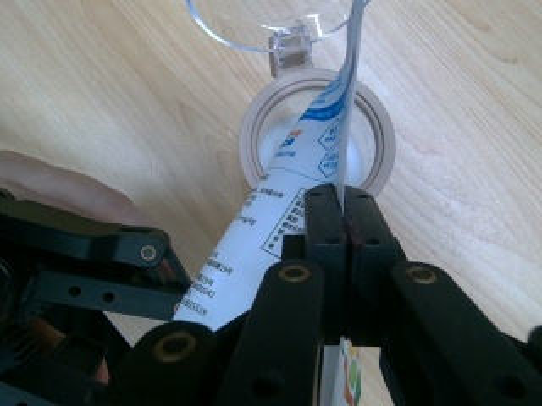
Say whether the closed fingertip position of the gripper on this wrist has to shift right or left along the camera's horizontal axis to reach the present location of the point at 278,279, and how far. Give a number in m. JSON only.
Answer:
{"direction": "left", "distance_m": 0.017}

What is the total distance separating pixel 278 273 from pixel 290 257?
0.054ft

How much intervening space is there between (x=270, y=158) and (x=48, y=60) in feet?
0.690

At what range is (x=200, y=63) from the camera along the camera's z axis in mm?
283

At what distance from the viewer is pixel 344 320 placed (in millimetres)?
83

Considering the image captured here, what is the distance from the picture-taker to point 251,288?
11.7 centimetres

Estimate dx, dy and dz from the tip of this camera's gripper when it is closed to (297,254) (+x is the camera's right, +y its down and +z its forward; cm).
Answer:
(-1.2, 0.6, -2.0)

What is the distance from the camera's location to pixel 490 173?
266mm

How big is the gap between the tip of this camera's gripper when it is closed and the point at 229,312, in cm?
3.9

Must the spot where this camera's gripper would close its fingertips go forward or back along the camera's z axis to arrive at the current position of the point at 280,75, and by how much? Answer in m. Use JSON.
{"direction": "forward", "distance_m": 0.076}

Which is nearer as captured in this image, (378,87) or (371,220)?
(371,220)

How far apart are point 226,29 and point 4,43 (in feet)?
0.544

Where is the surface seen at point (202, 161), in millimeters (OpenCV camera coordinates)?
(-50, -31, 278)

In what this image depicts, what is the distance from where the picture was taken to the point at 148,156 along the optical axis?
281 mm

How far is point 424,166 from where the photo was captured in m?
0.269

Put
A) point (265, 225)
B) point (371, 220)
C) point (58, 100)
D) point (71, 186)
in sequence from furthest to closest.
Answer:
point (58, 100) > point (71, 186) > point (265, 225) > point (371, 220)

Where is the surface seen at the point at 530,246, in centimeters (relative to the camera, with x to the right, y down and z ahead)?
(19.7, 3.3, 26.1)

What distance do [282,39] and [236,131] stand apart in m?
0.112

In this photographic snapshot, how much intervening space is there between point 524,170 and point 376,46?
14.8 centimetres

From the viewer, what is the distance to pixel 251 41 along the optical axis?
0.926 feet

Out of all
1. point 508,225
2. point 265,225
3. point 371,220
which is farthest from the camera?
point 508,225

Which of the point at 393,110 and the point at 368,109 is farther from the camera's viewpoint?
the point at 393,110

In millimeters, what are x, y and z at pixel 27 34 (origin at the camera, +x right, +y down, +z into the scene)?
(-182, -127, 293)

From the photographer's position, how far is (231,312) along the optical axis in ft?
0.337

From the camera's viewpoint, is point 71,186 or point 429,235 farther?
point 429,235

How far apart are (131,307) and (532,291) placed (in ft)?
0.914

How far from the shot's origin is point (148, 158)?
11.07 inches
